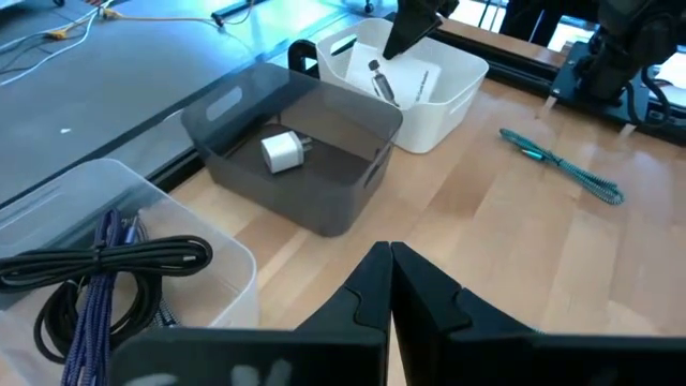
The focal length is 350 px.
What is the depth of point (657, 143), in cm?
48.1
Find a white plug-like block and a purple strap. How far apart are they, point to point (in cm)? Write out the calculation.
White plug-like block: at (285, 152), depth ≈ 38.5 cm
Purple strap: at (102, 241), depth ≈ 29.3 cm
Difference in the image plane ≈ 16.5 cm
Depth difference = 38.5 − 29.3 = 9.2 cm
Straight-line distance = √(difference in the image plane² + depth difference²) = √(16.5² + 9.2²) = 18.9 cm
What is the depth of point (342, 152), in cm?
43.3
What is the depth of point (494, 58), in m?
0.594
